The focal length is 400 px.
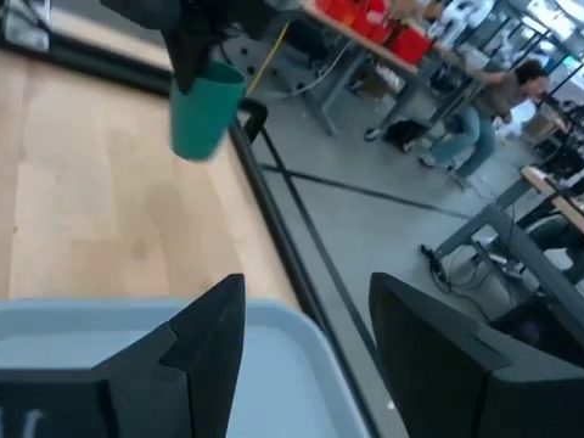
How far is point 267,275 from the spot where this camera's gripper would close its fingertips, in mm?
378

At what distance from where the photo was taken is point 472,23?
309.1 centimetres

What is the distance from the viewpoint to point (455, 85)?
3.762m

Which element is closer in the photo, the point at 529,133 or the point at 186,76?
the point at 186,76

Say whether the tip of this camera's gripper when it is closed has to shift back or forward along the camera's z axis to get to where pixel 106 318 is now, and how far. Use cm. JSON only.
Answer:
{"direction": "forward", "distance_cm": 21.1}

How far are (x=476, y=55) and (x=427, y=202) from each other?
132.5 cm

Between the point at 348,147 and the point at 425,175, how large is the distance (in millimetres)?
1026

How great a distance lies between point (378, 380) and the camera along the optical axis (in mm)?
1678

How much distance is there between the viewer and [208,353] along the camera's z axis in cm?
6.7

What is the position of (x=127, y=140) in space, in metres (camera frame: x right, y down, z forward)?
(-0.219, -0.104, 0.509)

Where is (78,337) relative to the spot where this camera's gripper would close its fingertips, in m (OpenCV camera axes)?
(-0.178, 0.078, 0.198)

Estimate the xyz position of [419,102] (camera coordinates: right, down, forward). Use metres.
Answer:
(1.200, -1.103, 3.809)

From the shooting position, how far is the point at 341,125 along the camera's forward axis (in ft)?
11.777

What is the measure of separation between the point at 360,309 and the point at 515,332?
78.7 cm

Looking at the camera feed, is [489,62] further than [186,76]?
Yes

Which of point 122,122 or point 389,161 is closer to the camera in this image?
point 122,122

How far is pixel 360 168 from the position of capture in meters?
3.169

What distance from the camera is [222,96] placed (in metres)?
0.398

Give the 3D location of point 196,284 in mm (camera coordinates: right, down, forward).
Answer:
(-102, 69, 412)

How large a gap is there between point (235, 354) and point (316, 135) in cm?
312.5

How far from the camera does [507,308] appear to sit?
2.758m

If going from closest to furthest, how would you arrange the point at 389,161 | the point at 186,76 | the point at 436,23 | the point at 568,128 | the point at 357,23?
the point at 186,76 < the point at 357,23 < the point at 436,23 < the point at 389,161 < the point at 568,128

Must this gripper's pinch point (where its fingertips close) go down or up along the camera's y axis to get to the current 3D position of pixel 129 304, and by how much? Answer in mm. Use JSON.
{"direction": "down", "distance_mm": 55}

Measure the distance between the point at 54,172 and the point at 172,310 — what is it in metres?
0.205

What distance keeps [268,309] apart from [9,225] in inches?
10.27

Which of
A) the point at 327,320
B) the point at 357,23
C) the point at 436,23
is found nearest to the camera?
the point at 327,320

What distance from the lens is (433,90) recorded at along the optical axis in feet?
12.467
